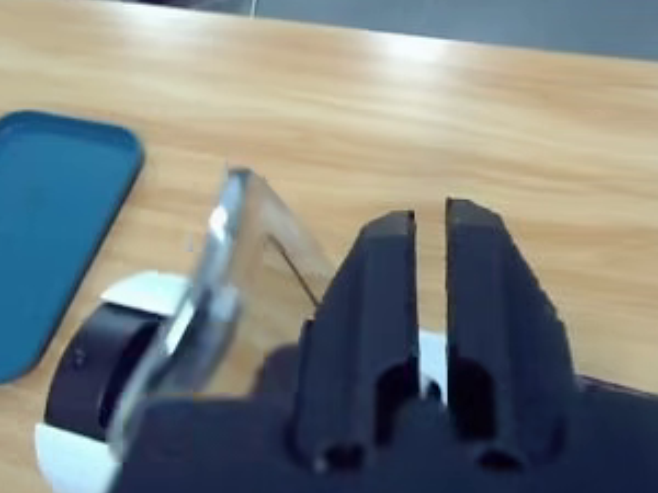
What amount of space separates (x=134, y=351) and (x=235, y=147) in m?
0.341

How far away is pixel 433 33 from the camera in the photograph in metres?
1.552

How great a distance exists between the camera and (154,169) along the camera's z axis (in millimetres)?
594

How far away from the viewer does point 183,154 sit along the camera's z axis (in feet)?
1.946

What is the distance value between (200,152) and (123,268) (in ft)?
0.386

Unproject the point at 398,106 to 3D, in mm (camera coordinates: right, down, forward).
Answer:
(59, -119, 550)

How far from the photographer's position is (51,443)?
0.260m

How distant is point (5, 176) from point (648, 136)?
55.9cm

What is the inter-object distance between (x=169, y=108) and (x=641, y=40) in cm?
118.0

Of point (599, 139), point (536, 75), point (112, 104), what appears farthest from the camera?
point (112, 104)

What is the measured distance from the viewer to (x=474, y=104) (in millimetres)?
530

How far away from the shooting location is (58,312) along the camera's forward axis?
55.1 centimetres

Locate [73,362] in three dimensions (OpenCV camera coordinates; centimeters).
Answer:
(-9.6, 4.4, 26.4)

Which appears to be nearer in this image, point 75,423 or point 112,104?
point 75,423

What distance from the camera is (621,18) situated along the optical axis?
1422 millimetres

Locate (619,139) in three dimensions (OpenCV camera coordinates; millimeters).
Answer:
(223, -83, 477)

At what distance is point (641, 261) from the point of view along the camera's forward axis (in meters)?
0.432

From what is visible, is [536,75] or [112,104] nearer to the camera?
[536,75]

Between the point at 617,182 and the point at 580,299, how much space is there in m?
0.098

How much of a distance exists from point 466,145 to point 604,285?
0.158 metres

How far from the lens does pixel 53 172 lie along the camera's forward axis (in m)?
0.623

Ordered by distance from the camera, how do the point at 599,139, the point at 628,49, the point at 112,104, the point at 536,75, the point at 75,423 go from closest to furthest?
1. the point at 75,423
2. the point at 599,139
3. the point at 536,75
4. the point at 112,104
5. the point at 628,49
